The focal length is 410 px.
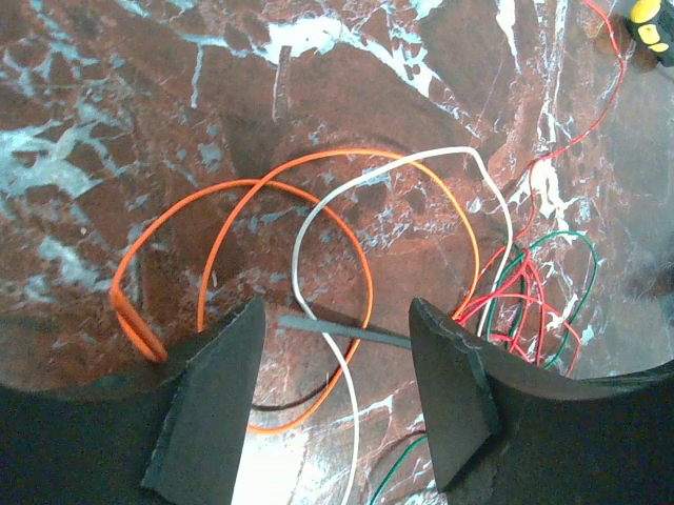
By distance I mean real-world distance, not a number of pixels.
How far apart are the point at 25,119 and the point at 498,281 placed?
0.724 feet

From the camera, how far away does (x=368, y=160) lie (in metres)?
0.174

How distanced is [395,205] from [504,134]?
0.090 metres

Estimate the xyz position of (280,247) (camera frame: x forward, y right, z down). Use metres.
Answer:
(0.154, -0.022, -0.002)

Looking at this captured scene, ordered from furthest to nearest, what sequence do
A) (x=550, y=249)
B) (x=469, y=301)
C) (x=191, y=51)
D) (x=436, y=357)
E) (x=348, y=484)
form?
(x=550, y=249) → (x=469, y=301) → (x=348, y=484) → (x=191, y=51) → (x=436, y=357)

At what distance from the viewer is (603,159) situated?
29.6 centimetres

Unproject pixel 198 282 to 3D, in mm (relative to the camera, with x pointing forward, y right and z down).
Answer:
(138, -47, 10)

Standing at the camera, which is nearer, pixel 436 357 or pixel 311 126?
pixel 436 357

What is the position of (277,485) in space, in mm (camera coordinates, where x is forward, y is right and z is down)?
(161, -24, 92)

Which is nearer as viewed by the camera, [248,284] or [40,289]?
[40,289]

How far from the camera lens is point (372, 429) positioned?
18.8 cm

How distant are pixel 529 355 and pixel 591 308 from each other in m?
0.083

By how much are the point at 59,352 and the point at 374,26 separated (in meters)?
0.164

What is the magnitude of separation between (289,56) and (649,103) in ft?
1.091

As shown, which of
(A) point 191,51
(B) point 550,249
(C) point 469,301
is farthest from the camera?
(B) point 550,249

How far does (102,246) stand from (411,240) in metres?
0.126

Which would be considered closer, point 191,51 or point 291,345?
point 191,51

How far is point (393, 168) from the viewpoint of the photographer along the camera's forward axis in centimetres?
18.3

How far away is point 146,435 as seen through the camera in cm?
6.5

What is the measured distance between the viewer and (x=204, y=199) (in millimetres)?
137

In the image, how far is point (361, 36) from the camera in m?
0.167

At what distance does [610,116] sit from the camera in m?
0.297

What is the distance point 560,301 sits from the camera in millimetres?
276
